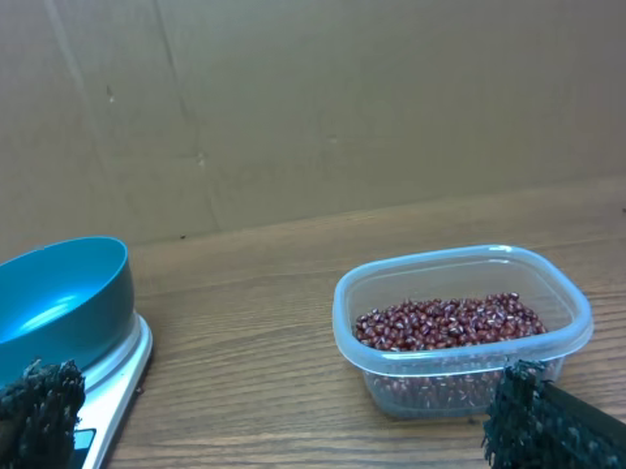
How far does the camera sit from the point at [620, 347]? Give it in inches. Close to 13 in.
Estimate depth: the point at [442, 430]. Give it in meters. It's 0.29 m away.
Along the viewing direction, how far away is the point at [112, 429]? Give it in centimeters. The point at [112, 429] sits about 31 cm away.
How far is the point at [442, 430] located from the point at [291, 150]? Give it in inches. ~16 in
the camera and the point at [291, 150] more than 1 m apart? no
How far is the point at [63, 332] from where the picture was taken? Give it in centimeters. Its depth is about 30 cm.
